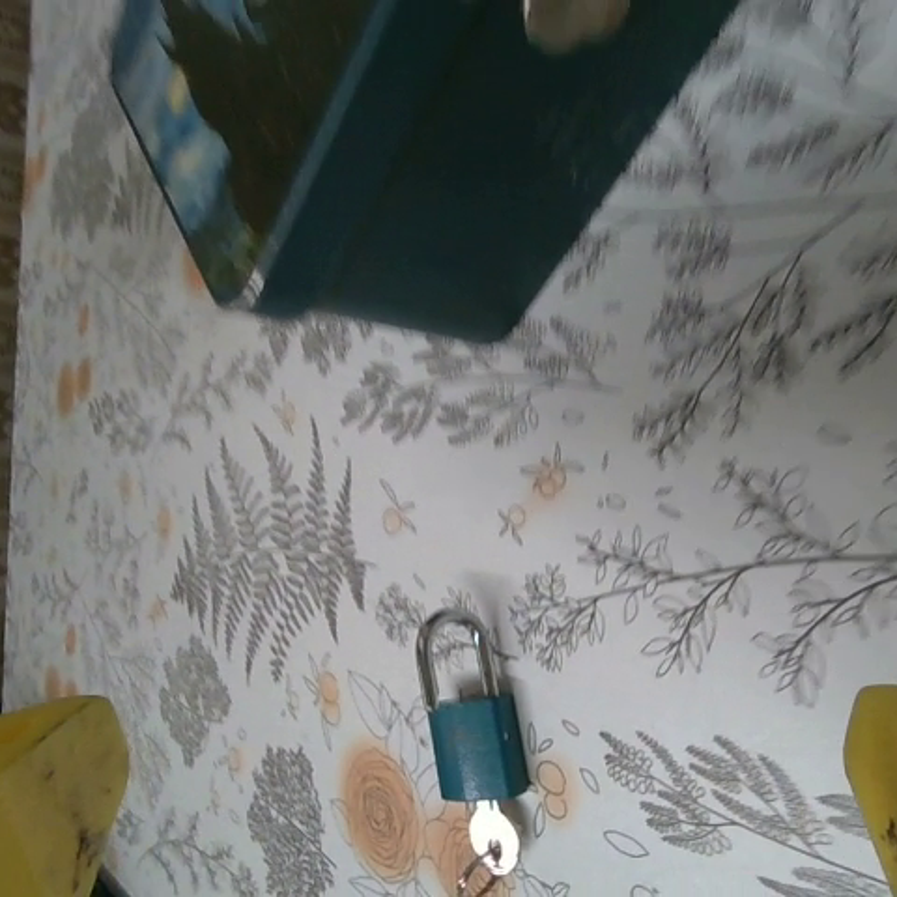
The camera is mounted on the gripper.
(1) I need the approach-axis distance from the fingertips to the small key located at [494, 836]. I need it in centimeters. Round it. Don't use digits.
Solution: six centimetres
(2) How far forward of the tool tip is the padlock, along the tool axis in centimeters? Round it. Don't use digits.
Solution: seven centimetres
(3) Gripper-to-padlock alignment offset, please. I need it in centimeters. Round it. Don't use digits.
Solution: left zero centimetres and down seven centimetres
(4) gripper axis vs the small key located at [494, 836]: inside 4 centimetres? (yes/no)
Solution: no
